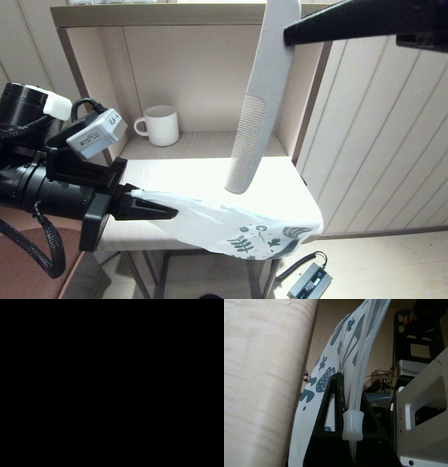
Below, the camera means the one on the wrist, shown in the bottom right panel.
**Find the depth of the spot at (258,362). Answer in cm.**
24.6

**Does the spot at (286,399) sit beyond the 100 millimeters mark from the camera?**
yes

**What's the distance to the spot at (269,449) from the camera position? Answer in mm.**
203

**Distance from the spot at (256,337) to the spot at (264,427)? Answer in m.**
0.141

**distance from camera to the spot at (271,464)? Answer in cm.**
20.0

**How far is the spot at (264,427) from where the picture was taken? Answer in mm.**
209

